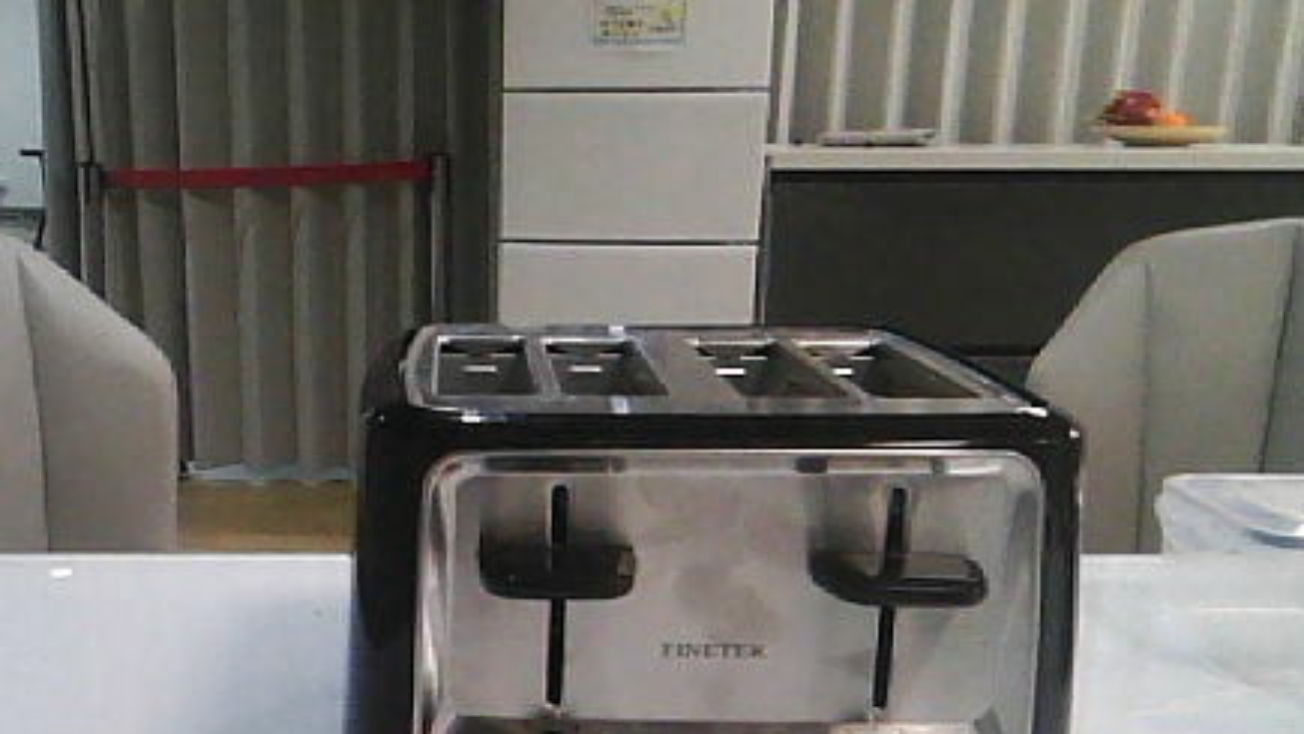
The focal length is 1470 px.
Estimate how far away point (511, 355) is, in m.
0.65
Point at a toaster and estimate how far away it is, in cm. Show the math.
Position in the image: (753, 570)
Endpoints: (356, 582), (1072, 610)
Span in the image = √((1072 - 356)² + (610 - 582)²) = 717 px
Physical span ≈ 24.9 cm
Distance from the camera = focal length · physical span / span in the image = 1470 · 24.9 / 717 = 51.1 cm
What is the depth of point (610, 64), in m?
3.25
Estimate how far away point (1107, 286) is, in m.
1.68
